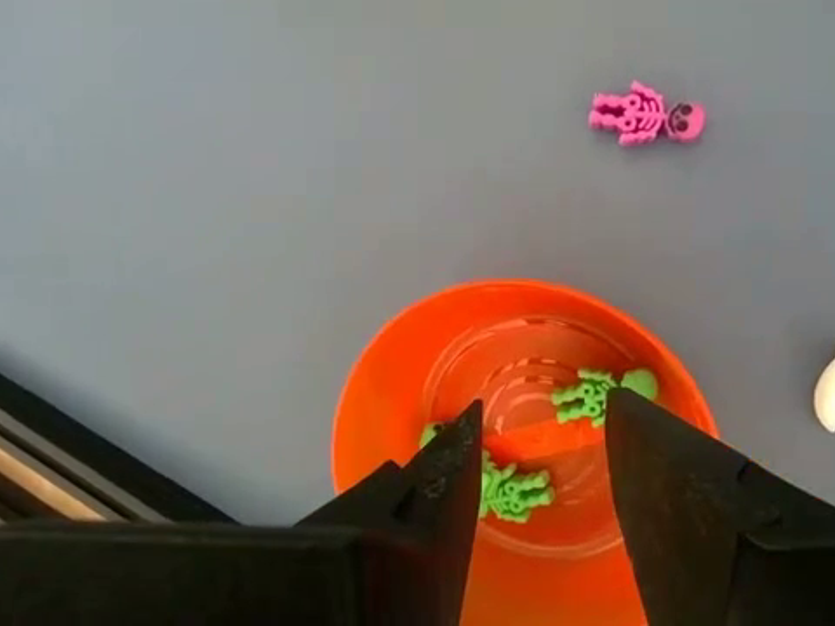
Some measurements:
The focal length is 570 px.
What distance lies between the orange bowl @ x=373, y=392 and the tips of the gripper, in cm? Format: JSON
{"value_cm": 8.7}

